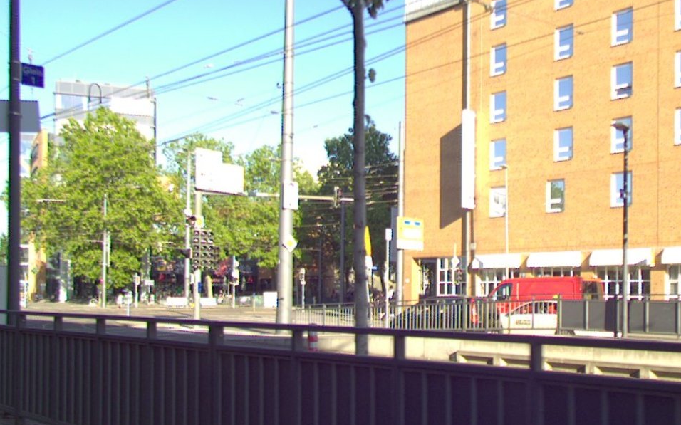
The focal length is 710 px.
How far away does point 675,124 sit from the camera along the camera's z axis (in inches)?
1348

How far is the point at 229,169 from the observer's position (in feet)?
95.6

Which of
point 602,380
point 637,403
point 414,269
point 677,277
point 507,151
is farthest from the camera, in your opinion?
point 414,269

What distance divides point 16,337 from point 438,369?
9.68m

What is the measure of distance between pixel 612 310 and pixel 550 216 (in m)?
24.0

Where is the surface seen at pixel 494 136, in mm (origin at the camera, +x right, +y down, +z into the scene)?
(9167, -4386, 42142)

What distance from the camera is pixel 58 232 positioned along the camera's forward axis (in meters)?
78.8

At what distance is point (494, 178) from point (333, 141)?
126 feet

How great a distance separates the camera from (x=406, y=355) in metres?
15.4

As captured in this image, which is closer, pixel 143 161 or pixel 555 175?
pixel 555 175

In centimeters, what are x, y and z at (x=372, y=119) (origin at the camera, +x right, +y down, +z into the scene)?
(21, -55, 445)

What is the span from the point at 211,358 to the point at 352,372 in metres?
4.48

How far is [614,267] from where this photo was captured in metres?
35.7

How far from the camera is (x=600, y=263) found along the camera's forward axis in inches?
1414

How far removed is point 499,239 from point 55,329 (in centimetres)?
3748

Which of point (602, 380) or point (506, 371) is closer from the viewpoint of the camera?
point (602, 380)

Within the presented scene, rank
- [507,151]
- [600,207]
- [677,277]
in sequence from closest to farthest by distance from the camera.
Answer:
[677,277]
[600,207]
[507,151]

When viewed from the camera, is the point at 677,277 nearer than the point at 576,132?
Yes

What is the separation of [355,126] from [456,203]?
132 ft

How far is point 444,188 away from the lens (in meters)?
44.8

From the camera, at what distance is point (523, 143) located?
40.6 metres

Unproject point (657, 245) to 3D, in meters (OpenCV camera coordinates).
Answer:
(15.76, 1.55, 34.14)

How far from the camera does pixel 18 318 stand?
609 cm
